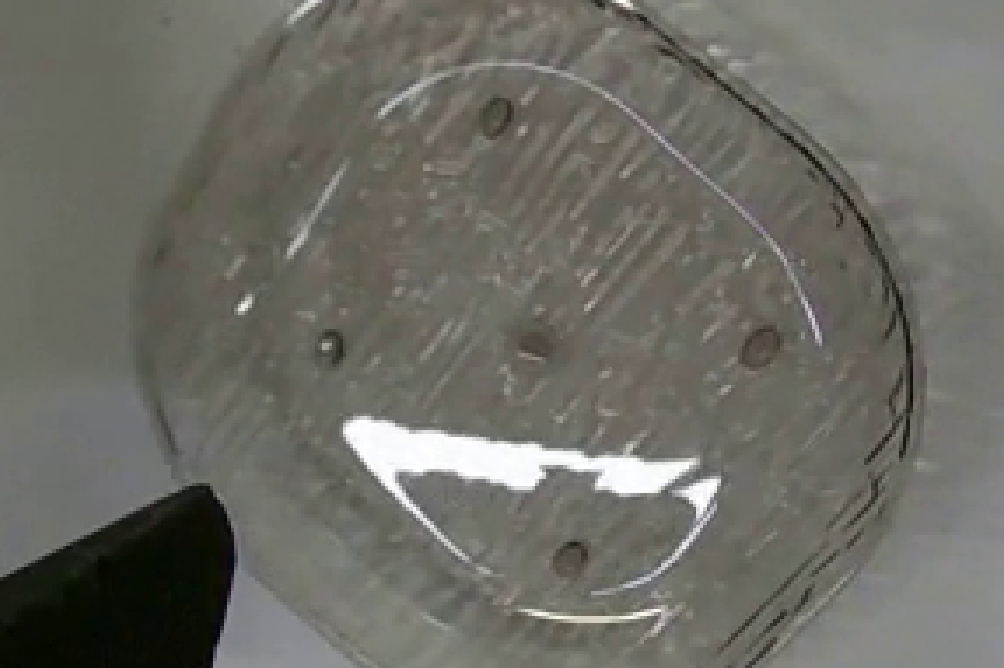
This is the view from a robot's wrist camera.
Q: Let's figure out how wide the dish @ column 536, row 382 is. (in mm) Answer in JSON.
A: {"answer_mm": 154}
